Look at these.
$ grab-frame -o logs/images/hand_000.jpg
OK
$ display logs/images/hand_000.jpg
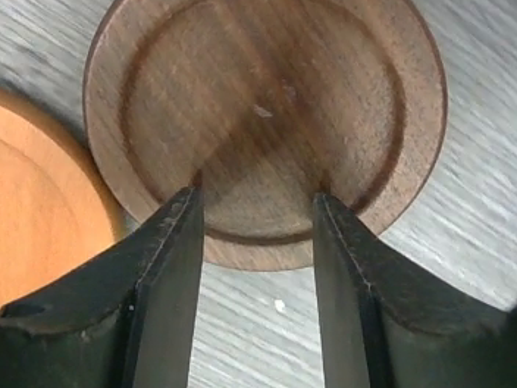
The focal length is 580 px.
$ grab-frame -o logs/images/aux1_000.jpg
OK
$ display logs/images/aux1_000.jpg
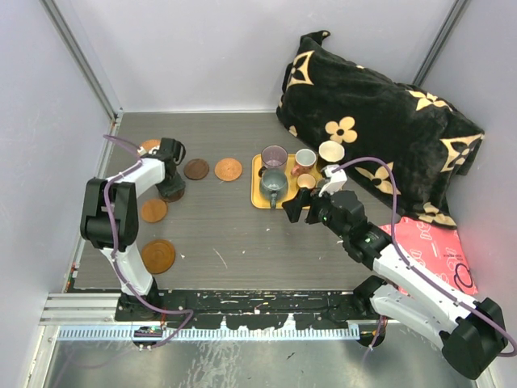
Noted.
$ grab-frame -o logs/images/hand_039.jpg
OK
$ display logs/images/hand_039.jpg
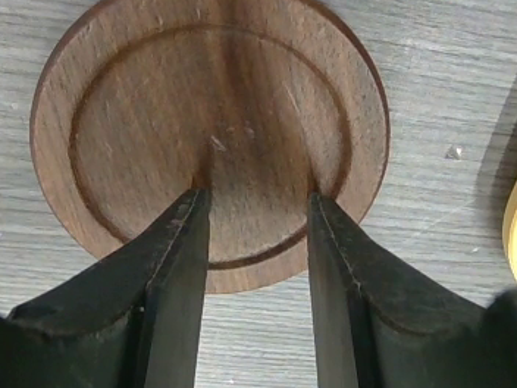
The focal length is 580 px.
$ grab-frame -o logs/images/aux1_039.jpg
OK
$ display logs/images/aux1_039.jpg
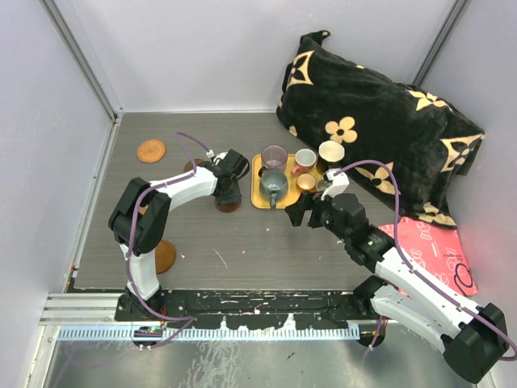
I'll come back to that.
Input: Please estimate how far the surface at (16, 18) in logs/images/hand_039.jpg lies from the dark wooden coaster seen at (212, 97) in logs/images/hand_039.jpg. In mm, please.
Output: around 49 mm
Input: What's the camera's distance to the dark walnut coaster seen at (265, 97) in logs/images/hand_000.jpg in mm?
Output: around 139 mm
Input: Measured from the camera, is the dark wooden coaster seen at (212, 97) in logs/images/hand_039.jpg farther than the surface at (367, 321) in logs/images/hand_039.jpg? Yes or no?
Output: yes
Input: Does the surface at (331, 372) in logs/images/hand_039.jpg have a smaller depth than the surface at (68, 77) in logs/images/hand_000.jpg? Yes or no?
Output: yes
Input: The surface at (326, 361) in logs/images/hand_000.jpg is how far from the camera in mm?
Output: around 121 mm
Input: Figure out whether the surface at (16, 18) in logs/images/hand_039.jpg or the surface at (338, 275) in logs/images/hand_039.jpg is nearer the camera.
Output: the surface at (338, 275) in logs/images/hand_039.jpg
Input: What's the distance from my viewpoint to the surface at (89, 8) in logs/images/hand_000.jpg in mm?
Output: around 135 mm
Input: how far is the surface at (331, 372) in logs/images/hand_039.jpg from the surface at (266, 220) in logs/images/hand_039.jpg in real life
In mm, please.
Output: around 61 mm
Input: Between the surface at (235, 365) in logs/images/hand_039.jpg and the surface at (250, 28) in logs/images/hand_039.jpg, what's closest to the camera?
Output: the surface at (250, 28) in logs/images/hand_039.jpg
